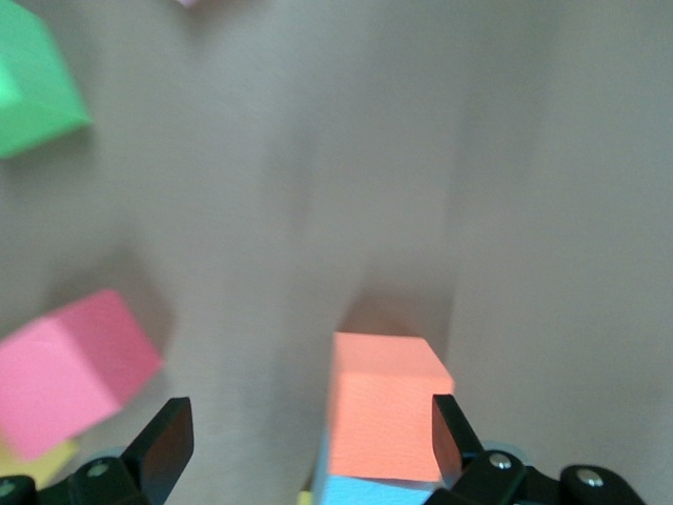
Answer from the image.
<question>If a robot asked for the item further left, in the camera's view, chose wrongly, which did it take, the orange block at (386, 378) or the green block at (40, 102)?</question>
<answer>The orange block</answer>
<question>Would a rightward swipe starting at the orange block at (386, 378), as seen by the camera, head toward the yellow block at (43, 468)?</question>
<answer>No</answer>
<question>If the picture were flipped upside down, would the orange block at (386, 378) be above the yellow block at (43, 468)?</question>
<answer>No</answer>
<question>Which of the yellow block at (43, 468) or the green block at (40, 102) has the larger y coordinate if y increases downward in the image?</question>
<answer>The yellow block</answer>
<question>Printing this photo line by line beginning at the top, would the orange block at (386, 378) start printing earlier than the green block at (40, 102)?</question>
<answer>No</answer>
